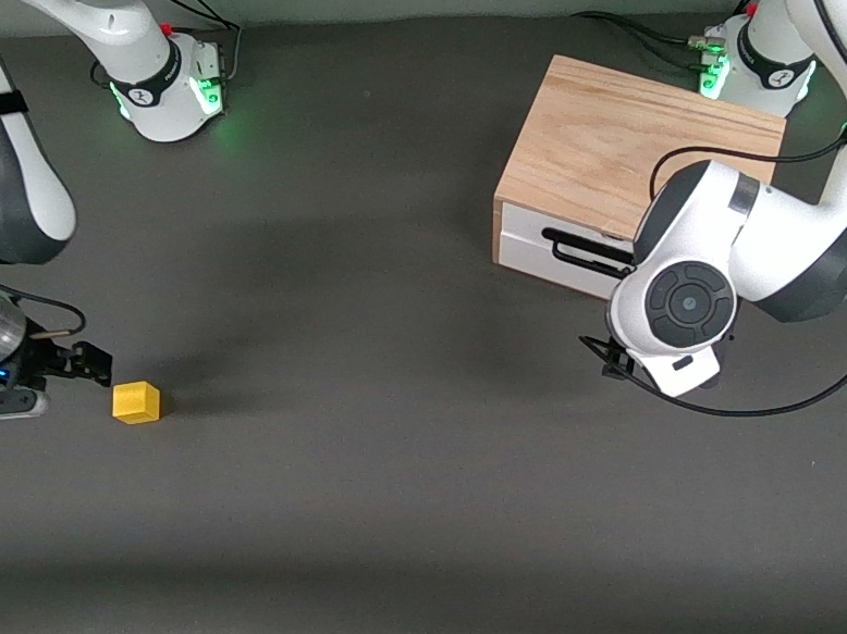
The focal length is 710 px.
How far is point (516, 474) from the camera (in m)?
1.04
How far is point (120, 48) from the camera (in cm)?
107.2
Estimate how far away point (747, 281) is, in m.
0.60
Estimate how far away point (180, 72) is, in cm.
118.6
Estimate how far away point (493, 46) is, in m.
1.30
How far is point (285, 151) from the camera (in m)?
1.25
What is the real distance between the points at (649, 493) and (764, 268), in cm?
51.7
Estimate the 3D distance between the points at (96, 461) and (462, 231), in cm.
67.1
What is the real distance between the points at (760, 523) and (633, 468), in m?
0.19
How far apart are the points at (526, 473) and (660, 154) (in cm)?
48.7
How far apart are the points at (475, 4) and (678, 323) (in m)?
0.99
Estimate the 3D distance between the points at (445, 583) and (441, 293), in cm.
44.3
